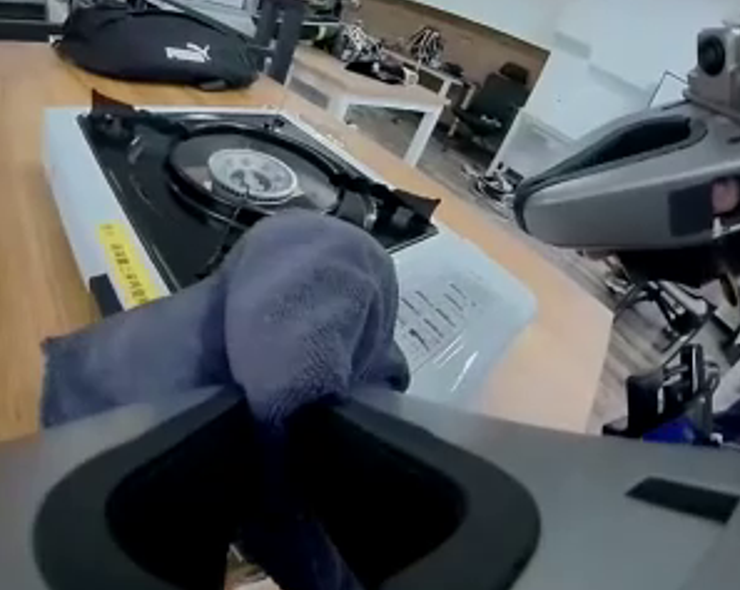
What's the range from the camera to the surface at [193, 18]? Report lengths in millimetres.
About 514 millimetres.
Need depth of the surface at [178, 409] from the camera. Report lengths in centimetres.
About 8.4 centimetres.
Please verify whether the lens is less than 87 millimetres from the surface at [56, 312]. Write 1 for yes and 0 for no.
0
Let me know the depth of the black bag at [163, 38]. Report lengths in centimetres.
About 45.8 centimetres.
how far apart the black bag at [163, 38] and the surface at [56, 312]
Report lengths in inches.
About 21.1 inches.
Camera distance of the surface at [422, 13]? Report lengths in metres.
About 3.778 metres.
